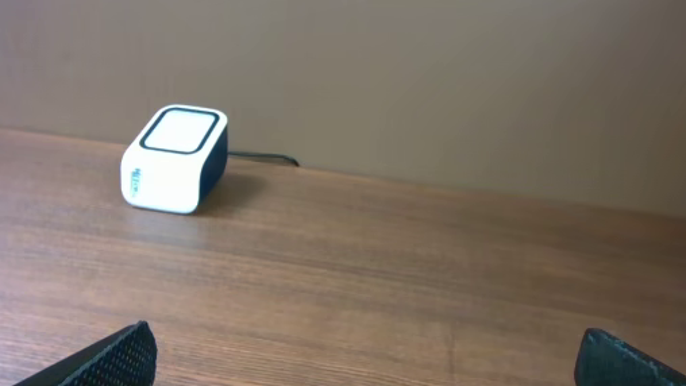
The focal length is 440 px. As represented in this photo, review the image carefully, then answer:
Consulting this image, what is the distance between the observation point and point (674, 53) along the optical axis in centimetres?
51.1

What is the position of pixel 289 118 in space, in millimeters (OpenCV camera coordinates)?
(-73, -105, 617)

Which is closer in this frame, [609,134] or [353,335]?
[353,335]

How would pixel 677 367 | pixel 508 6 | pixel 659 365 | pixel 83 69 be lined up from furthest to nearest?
pixel 83 69
pixel 508 6
pixel 677 367
pixel 659 365

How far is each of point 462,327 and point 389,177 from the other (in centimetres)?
30.2

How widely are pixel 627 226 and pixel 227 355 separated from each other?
528 mm

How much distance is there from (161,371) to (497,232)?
38.5 cm

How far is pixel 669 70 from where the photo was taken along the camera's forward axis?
520 millimetres

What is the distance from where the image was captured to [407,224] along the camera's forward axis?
0.52 metres

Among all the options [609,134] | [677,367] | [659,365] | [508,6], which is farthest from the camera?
[609,134]

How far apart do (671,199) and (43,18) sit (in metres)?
0.90

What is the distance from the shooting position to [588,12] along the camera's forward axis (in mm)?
506

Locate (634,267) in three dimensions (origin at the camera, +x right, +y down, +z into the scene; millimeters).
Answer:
(328, 85, 474)

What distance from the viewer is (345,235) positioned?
0.49 metres

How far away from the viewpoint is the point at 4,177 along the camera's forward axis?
0.54m

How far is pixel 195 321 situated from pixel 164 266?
0.08m

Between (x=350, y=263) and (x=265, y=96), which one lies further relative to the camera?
(x=265, y=96)

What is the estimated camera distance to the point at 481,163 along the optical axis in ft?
1.99

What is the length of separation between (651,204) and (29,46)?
902mm

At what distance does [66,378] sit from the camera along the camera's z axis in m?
0.07

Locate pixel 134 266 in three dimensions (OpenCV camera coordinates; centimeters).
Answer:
(-18.9, 6.7, 40.9)

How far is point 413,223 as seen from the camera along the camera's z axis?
1.719 feet

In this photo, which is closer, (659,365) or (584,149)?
(659,365)
